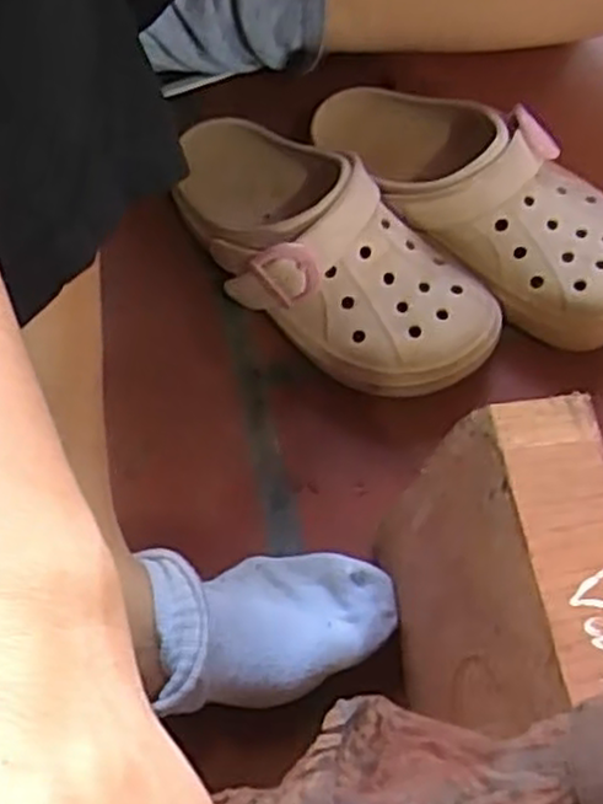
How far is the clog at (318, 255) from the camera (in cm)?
55.9
